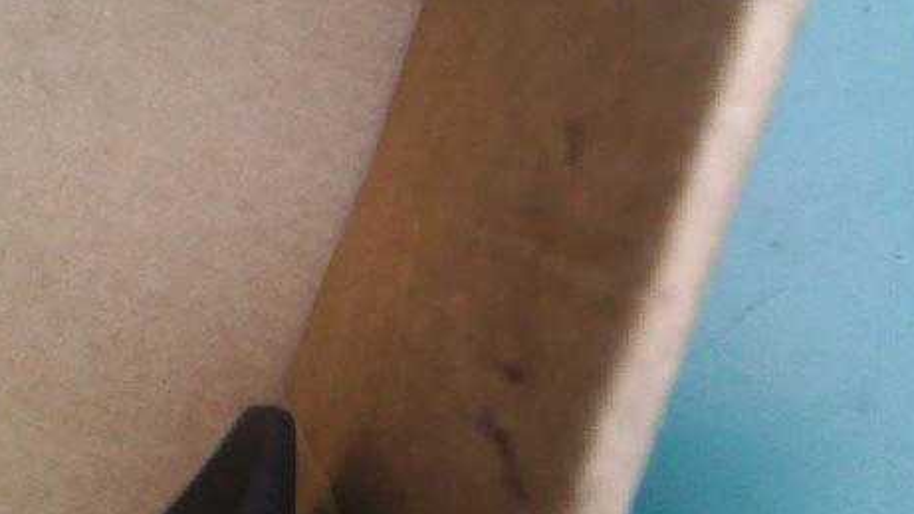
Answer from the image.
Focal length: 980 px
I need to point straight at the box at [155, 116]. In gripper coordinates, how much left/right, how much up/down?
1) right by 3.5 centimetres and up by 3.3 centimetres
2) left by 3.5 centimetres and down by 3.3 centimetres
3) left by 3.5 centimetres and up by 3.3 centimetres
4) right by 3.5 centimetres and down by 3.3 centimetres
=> 3)
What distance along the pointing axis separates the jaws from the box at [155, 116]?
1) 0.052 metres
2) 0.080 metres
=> 1)
